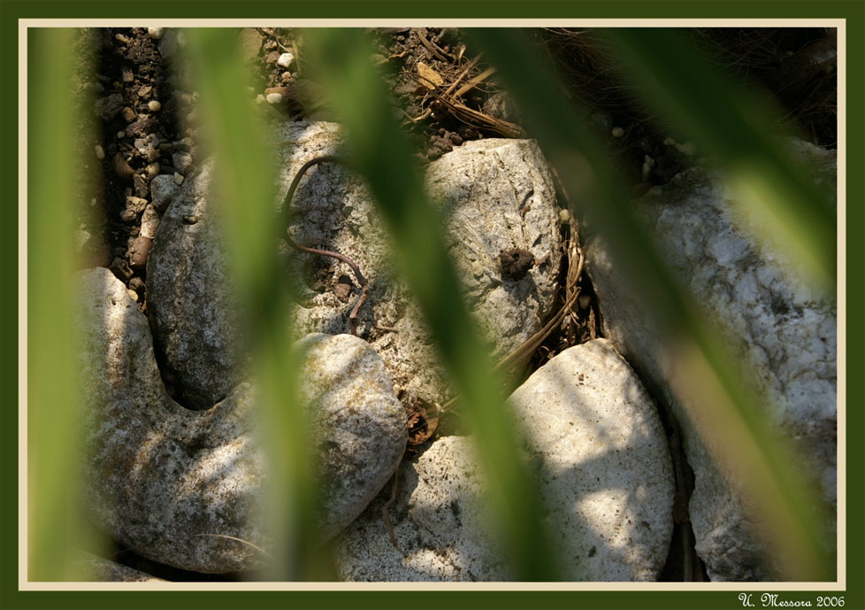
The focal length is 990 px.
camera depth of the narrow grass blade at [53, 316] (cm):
23.5
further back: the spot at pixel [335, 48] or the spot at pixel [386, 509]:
spot at pixel [386, 509]
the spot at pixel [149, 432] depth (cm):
29.3
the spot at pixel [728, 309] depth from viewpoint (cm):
29.3
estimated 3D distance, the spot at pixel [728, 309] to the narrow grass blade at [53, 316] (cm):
18.7
